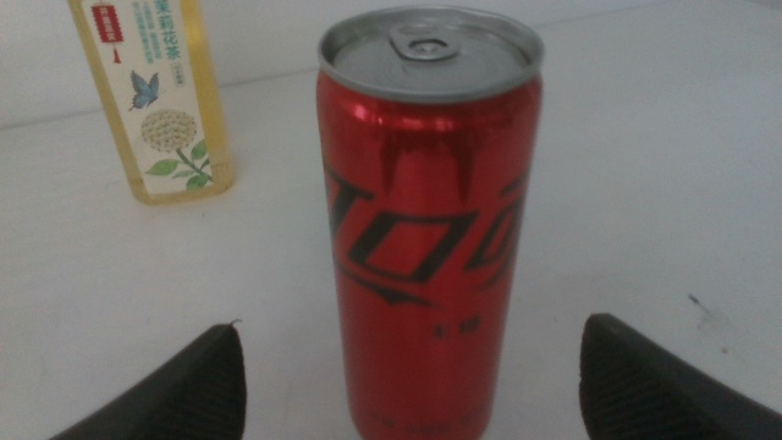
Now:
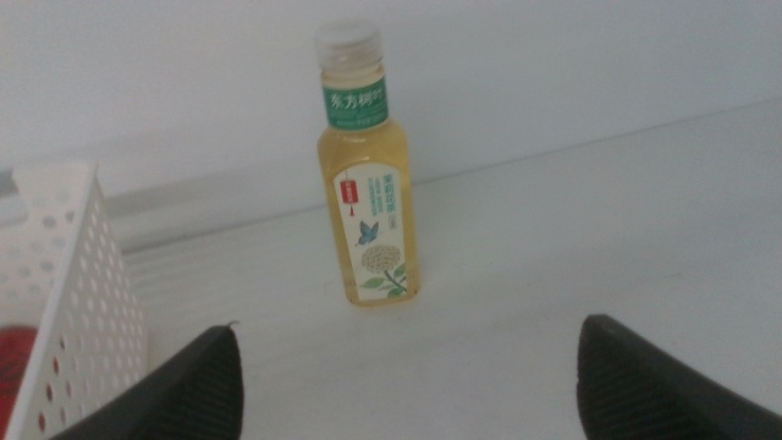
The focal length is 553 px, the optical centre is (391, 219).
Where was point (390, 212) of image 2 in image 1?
[172, 58]
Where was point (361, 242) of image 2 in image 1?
[136, 105]
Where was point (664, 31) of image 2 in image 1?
out of view
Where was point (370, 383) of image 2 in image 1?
[150, 287]
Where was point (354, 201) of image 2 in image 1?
[118, 38]
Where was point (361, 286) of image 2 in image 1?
[146, 173]
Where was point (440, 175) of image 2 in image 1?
[274, 73]
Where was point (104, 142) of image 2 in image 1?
out of view
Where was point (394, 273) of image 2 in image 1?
[191, 153]
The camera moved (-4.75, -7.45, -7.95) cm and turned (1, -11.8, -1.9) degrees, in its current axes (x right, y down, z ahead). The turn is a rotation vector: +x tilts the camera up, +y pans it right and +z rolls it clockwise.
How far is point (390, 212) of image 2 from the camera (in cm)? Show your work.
In image 1: (172, 58)
Lens distortion: small
Without the rotation = (172, 58) rotated by (-1, 11.8, 1.9) degrees = (301, 72)
Shift in y = 72 − 212 = -140 px
Pixels from centre = 72 − 219 = -147 px
Depth = (focal length × move down − pixels from centre × move ahead) ÷ shift = (553 × (-7.45) − (-147) × (-7.95)) ÷ (-140) = (-4119.85 − 1168.65) ÷ (-140) = -5288.5 ÷ (-140) = 37.8 cm
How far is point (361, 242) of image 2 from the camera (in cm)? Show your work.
In image 1: (136, 105)
Lens distortion: small
Without the rotation = (136, 105) rotated by (-1, 11.8, 1.9) degrees = (268, 116)
Shift in y = 116 − 242 = -126 px
Pixels from centre = 116 − 219 = -103 px
Depth = (focal length × move down − pixels from centre × move ahead) ÷ shift = (553 × (-7.45) − (-103) × (-7.95)) ÷ (-126) = (-4119.85 − 818.85) ÷ (-126) = -4938.7 ÷ (-126) = 39.2 cm
